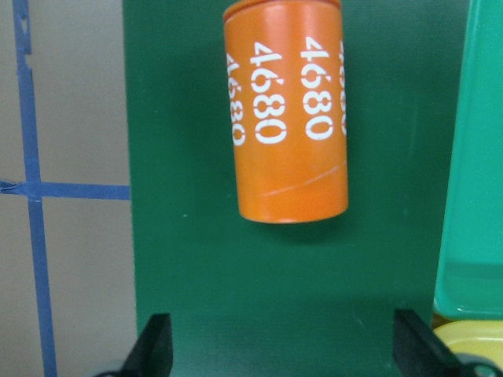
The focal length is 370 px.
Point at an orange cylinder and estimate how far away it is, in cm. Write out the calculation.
Location: (287, 117)
Opposite edges: (230, 113), (345, 108)
Span in the image = sqrt((345 - 230)**2 + (113 - 108)**2) = 115 px
Actual span ~ 4.5 cm
Depth = focal length * actual span / span in the image = 370 * 4.5 / 115 = 14.5 cm
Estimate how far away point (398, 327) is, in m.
0.140
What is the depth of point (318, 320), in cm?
18.5
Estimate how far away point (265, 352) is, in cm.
18.9
